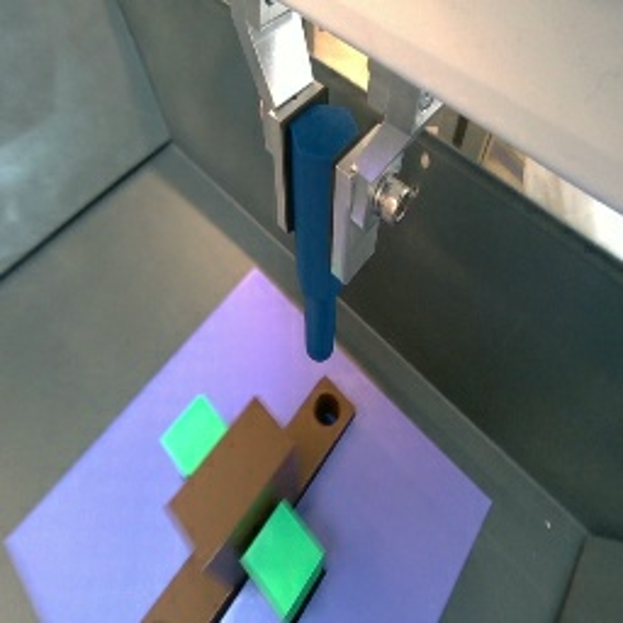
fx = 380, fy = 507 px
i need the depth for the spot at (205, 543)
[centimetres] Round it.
17
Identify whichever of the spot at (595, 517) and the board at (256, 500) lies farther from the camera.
spot at (595, 517)
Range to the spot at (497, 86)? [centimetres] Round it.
6
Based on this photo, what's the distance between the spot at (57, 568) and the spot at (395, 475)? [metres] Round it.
0.23
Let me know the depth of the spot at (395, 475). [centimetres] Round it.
26
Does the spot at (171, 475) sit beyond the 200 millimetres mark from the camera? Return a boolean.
True
